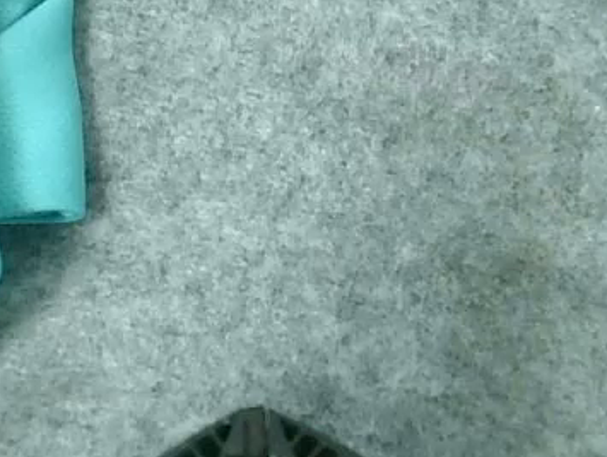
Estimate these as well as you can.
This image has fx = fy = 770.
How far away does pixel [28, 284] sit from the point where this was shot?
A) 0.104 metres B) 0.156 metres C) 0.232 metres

B

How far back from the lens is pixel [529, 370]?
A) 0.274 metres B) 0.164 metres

B

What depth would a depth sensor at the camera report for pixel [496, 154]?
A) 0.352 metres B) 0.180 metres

B

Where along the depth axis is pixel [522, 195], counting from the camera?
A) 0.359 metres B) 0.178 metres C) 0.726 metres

B

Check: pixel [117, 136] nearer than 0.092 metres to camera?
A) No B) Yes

A

